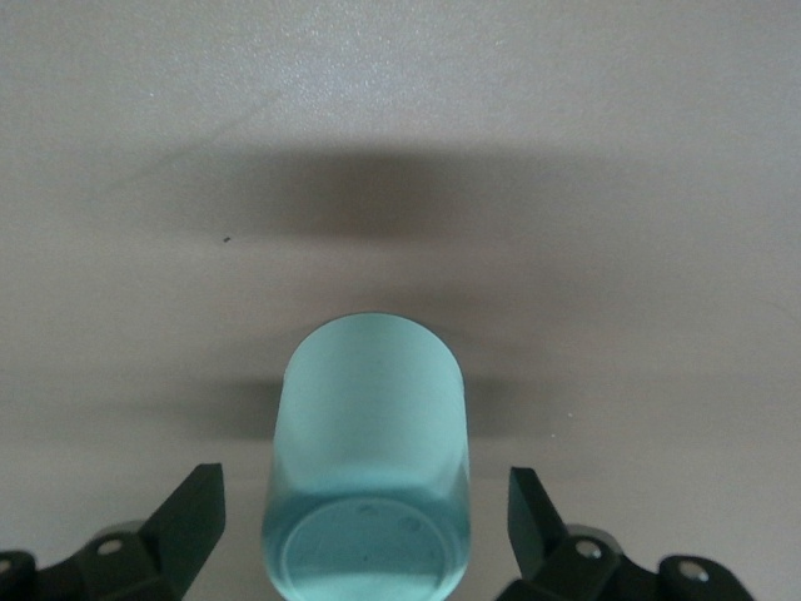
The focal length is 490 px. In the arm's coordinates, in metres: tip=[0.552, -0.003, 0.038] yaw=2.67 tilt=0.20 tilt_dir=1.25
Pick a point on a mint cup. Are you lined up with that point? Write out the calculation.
Mint cup: pixel (367, 462)
Spot straight below the gripper: (371, 478)
Error right in the image ≈ 0.001 m
Error up in the image ≈ 0.033 m
Image right, in the arm's axes = (cos(yaw), sin(yaw)) = (cos(2.67), sin(2.67)) = (-0.891, 0.454)
Image up, in the arm's axes = (-sin(yaw), cos(yaw)) = (-0.454, -0.891)
Move = error right × image right + error up × image up = 0.001 × (-0.891, 0.454) + 0.033 × (-0.454, -0.891) = (-0.016, -0.029) m
New position = tip + move = (0.552, -0.003) + (-0.016, -0.029) = (0.536, -0.032) m
Length of the move = √((-0.016)² + (-0.029)²) = 0.033 m
Lined up (within 0.02 m)? 0.033 ≥ 0.02, so no
